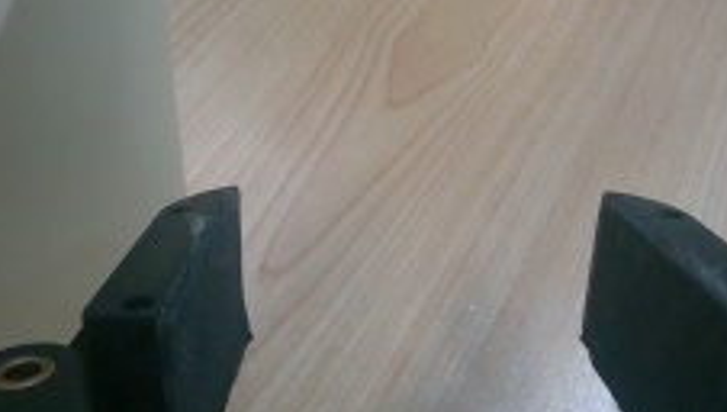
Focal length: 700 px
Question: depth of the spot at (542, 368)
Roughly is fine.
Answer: 14 cm

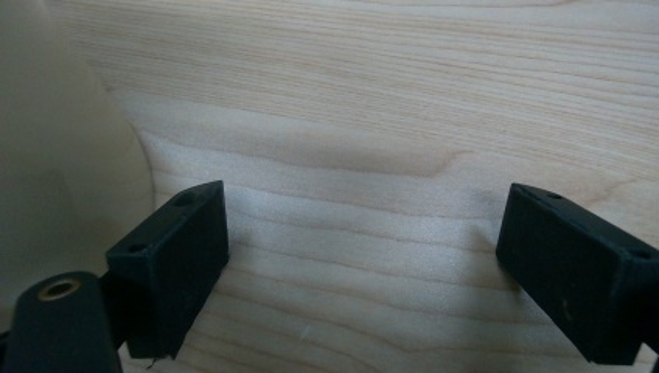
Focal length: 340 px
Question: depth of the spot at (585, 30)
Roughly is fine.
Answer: 14 cm

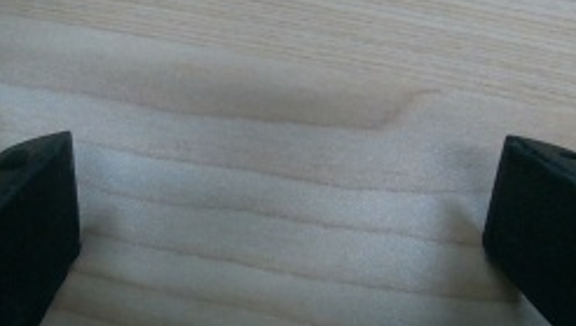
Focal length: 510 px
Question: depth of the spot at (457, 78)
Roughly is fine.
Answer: 12 cm

